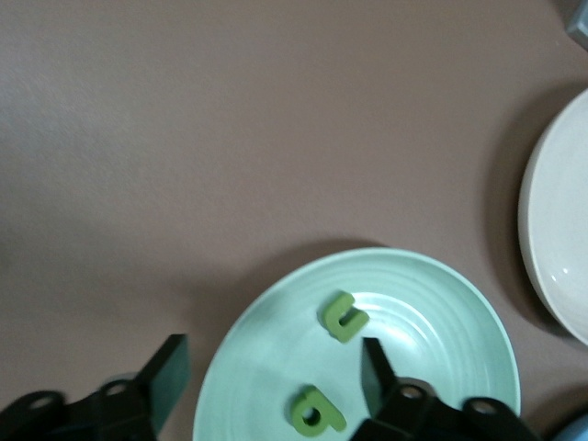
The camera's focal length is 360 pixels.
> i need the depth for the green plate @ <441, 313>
The camera is 9.0 inches from the green plate @ <441, 313>.
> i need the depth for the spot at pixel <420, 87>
The camera is 9.3 inches from the spot at pixel <420, 87>.
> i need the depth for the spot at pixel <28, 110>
The camera is 7.2 inches from the spot at pixel <28, 110>.
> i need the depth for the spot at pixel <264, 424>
The camera is 8.2 inches from the spot at pixel <264, 424>.
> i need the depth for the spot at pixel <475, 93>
The camera is 9.7 inches from the spot at pixel <475, 93>.
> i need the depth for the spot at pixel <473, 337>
The camera is 9.0 inches from the spot at pixel <473, 337>.
